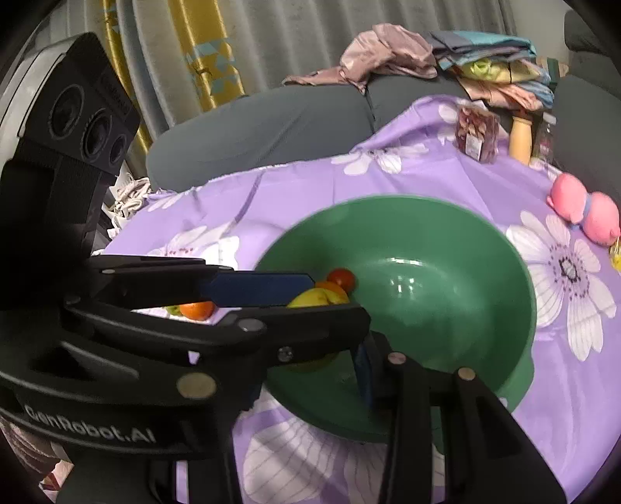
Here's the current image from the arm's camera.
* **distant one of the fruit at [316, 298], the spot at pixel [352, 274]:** spot at pixel [352, 274]
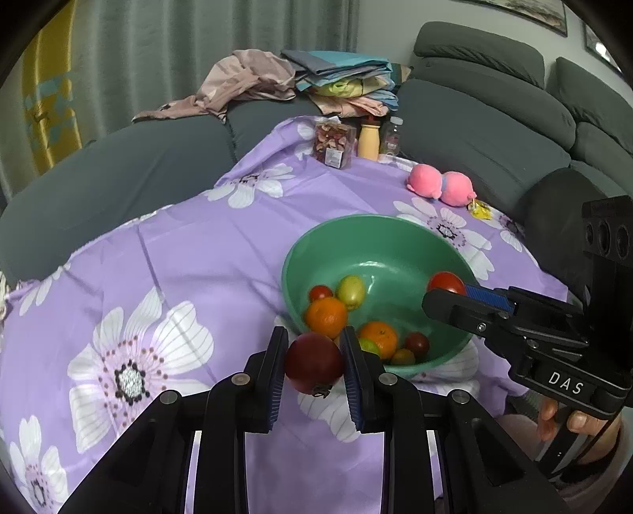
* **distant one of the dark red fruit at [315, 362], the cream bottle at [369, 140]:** cream bottle
